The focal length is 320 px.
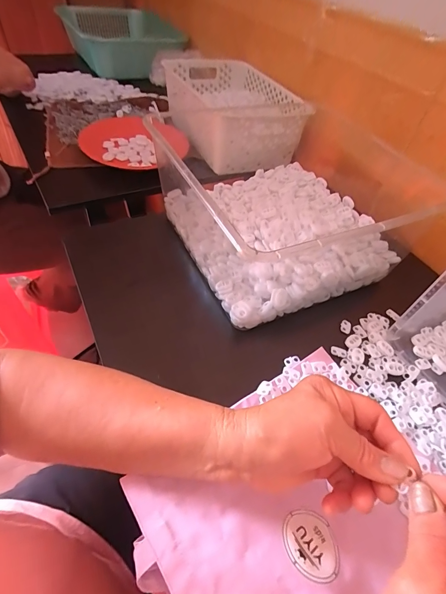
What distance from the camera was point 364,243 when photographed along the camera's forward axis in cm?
45.4

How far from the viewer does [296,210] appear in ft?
1.48

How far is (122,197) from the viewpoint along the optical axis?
0.55 meters

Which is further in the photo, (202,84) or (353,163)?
(202,84)

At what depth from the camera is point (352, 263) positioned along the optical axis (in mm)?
413

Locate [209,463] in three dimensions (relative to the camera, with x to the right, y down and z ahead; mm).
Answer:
(-10, 118, 228)

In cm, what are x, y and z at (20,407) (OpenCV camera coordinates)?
(-16.2, 8.9, 25.8)

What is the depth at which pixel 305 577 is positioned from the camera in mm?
228

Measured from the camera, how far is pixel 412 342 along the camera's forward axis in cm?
38.4

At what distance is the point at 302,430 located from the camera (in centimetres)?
21.2

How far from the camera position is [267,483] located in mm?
224

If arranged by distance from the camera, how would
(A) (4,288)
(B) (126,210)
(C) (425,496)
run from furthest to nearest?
(A) (4,288), (B) (126,210), (C) (425,496)

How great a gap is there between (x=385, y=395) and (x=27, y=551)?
1.107 ft

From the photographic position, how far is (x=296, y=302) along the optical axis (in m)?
0.39

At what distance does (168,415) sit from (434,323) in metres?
0.36

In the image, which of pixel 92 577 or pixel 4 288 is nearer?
pixel 92 577

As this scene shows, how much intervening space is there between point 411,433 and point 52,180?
2.141 ft

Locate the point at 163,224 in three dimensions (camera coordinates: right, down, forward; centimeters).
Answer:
(-9.5, -11.5, 50.8)

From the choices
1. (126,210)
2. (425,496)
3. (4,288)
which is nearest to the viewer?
(425,496)

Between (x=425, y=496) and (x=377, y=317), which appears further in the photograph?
(x=377, y=317)

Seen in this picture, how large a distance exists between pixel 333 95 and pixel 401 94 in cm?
23.5

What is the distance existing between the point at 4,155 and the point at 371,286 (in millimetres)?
1124

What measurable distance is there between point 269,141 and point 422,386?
47.5 cm
